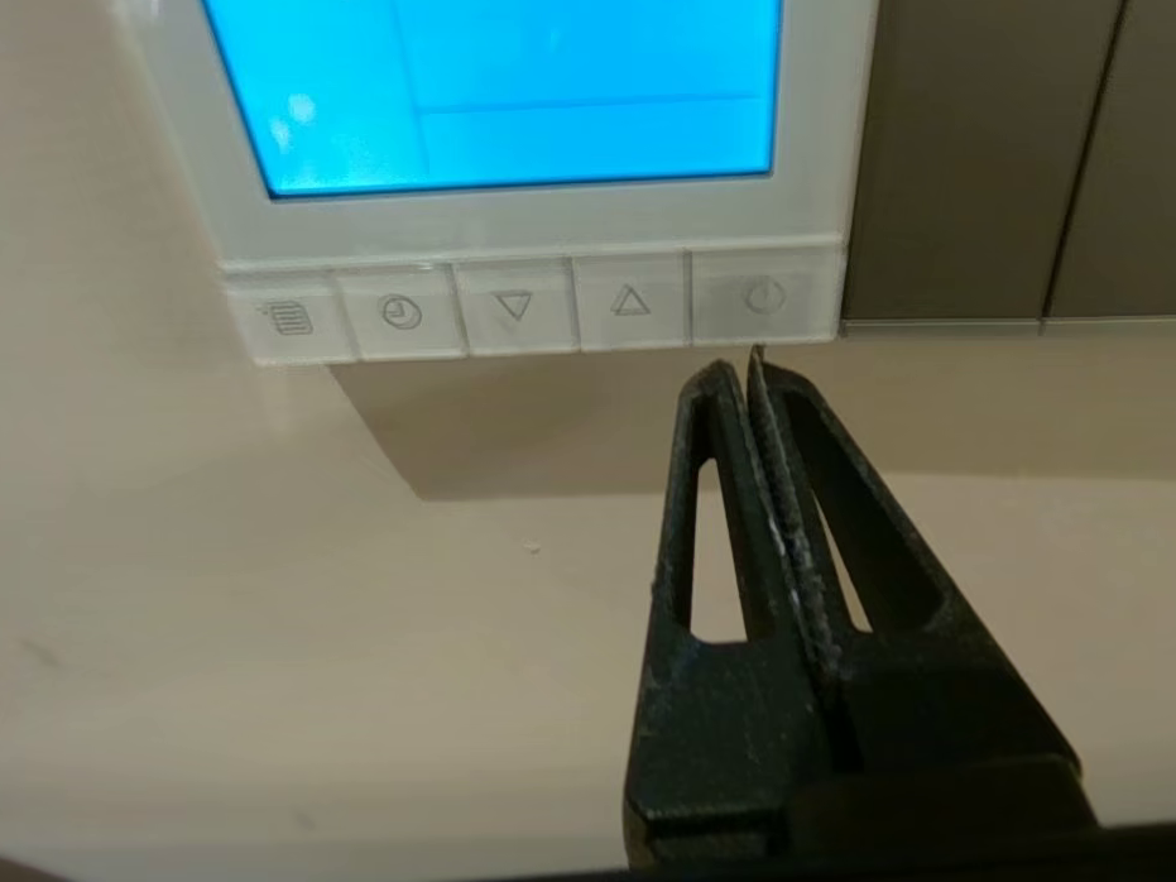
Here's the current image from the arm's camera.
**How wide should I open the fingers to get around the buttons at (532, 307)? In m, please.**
Looks like 0.016 meters.

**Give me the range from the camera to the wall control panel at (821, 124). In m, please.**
Estimated at 0.096 meters.

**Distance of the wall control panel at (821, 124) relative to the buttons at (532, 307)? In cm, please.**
~4.4 centimeters

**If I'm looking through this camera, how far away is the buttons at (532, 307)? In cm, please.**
11.1 centimeters or so.

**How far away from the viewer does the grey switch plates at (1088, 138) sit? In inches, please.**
Looks like 3.9 inches.

